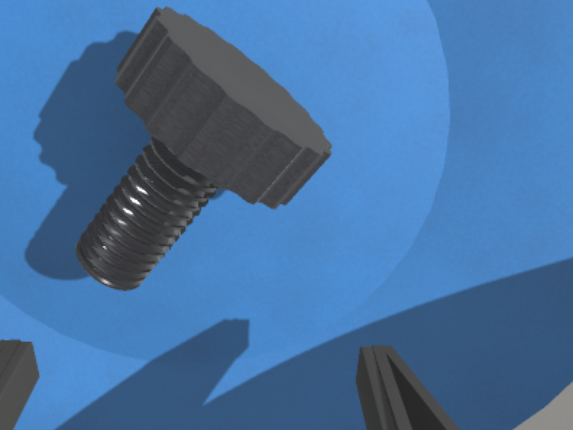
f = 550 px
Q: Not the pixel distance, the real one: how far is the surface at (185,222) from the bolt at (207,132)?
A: roughly 29 millimetres
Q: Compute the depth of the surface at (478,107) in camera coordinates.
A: 117 millimetres, roughly.
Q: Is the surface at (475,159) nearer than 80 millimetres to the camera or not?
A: No
